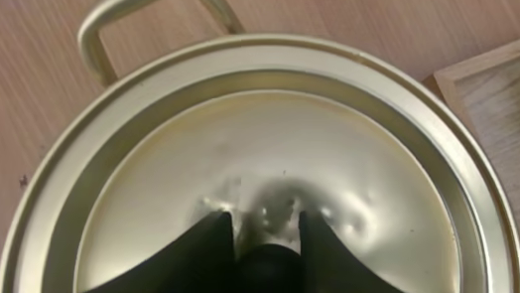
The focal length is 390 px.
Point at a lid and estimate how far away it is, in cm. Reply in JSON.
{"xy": [263, 128], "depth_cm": 14.2}
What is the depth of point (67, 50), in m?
0.212
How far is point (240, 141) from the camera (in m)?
0.141
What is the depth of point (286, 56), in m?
0.136
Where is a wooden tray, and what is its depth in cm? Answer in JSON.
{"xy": [499, 91], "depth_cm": 21.1}
